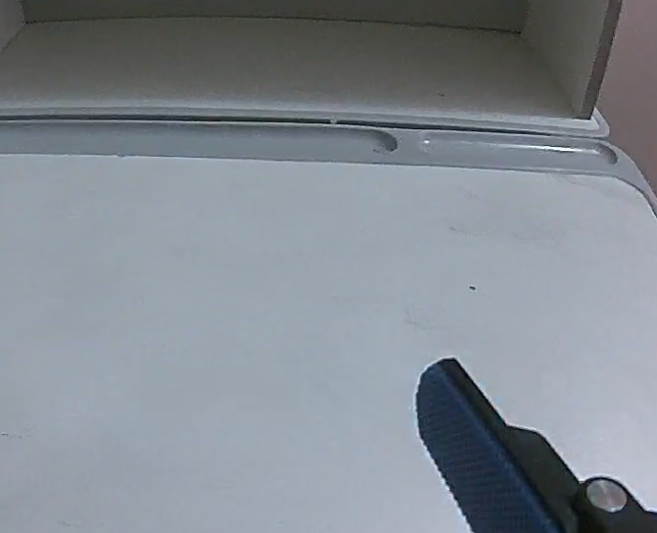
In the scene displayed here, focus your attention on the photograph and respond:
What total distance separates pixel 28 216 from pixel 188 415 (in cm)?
16.0

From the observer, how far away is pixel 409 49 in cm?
48.1

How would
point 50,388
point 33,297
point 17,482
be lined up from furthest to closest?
point 33,297 → point 50,388 → point 17,482

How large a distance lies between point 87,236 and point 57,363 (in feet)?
0.271

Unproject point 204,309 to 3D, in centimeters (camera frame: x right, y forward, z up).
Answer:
(-5.8, 27.9, -2.0)

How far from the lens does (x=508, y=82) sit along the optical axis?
0.456 metres

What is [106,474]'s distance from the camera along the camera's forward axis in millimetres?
216

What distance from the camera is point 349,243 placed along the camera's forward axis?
318 millimetres

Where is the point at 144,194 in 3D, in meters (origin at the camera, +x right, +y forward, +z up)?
(-0.105, 0.332, 0.041)

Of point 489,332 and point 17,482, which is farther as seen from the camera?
point 489,332

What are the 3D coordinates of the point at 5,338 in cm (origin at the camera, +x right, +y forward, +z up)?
(-14.9, 25.2, -3.7)

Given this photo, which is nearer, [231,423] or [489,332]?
[231,423]

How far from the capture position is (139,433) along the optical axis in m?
0.231

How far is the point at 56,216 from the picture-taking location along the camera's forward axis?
12.27 inches

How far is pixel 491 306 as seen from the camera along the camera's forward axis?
29.6 cm

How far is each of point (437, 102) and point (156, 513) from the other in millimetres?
333

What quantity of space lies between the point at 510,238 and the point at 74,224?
244 millimetres

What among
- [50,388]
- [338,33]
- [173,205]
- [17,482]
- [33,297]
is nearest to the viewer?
[17,482]

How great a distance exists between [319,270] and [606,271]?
16.6 cm

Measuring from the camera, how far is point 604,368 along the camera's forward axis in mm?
273

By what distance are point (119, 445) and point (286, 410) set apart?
0.230ft

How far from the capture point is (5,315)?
0.261 meters

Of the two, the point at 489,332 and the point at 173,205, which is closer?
the point at 489,332
